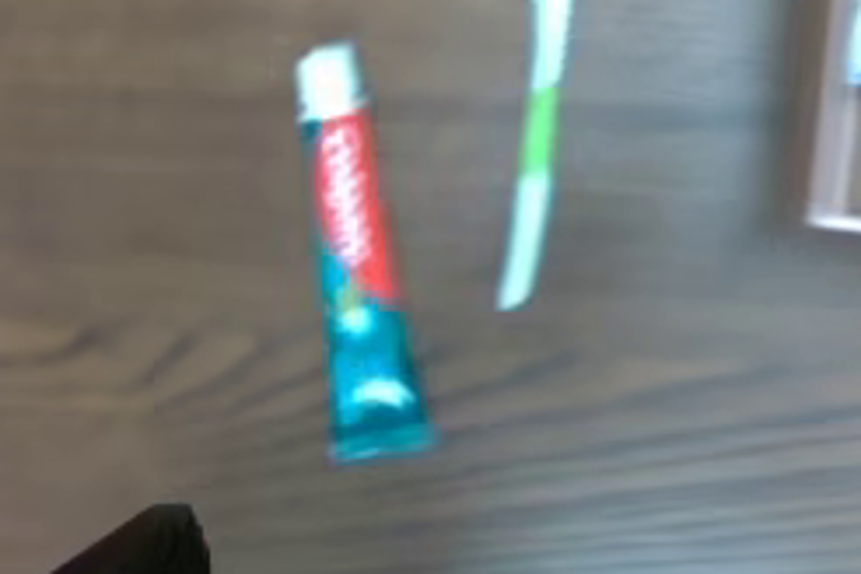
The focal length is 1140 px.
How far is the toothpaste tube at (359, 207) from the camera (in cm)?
40.6
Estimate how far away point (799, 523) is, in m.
0.409
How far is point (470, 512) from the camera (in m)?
0.415
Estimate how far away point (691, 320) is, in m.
0.410
